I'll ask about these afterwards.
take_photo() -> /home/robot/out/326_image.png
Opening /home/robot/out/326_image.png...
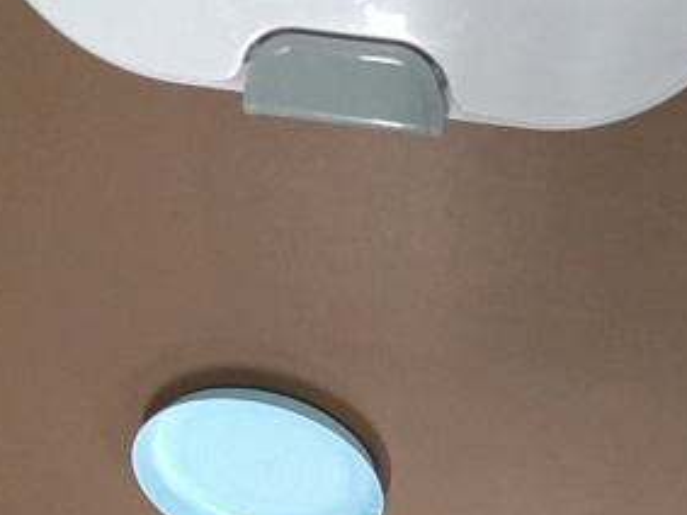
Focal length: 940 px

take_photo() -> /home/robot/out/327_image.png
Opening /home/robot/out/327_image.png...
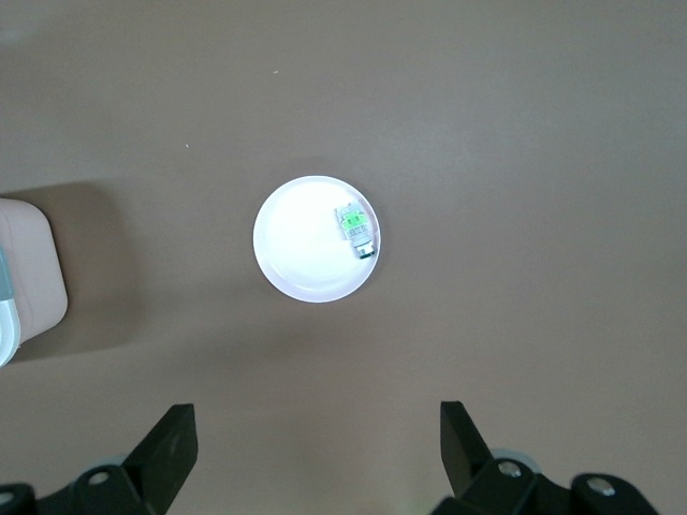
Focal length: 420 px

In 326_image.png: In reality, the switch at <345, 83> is 2.6 cm wide.
